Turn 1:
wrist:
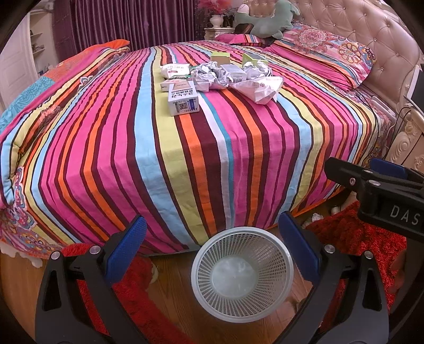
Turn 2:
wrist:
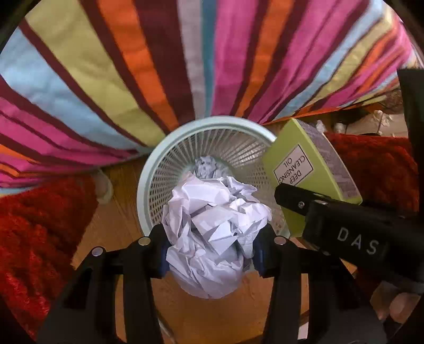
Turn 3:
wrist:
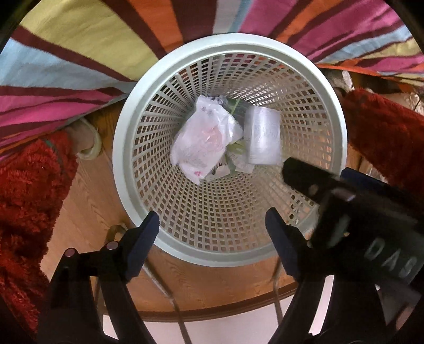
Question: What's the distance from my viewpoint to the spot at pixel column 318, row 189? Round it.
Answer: 0.07 m

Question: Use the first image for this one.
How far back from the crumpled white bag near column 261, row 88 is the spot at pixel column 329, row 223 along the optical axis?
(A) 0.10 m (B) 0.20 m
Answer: A

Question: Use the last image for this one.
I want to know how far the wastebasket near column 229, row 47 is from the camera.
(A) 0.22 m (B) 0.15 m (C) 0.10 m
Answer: C

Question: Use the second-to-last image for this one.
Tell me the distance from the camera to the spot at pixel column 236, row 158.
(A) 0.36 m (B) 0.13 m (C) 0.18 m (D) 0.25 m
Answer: A

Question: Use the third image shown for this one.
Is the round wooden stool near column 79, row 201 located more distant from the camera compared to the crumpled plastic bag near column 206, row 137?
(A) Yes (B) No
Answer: A

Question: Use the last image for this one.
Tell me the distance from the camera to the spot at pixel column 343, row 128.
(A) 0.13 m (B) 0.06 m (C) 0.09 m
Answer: A

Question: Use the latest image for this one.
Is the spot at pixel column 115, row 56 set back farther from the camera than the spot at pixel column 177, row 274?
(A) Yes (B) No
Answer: B

